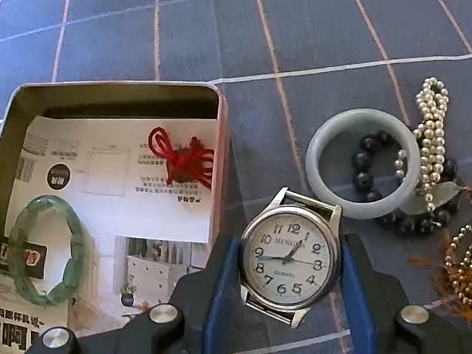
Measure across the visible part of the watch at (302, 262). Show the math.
Actual size ≈ 3.3 cm
Edge pixels: (242, 242), (338, 274)
Apparent size = √((338 - 242)² + (274 - 242)²) = 101 px
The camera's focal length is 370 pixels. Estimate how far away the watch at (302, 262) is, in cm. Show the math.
Depth = focal length · actual size / apparent size = 370 · 3.3 / 101 = 12.1 cm
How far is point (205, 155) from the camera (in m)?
0.220
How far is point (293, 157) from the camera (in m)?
0.242
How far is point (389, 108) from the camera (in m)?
0.265
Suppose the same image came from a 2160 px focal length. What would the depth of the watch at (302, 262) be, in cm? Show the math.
Depth = focal length · actual size / apparent size = 2160 · 3.3 / 101 = 70.6 cm
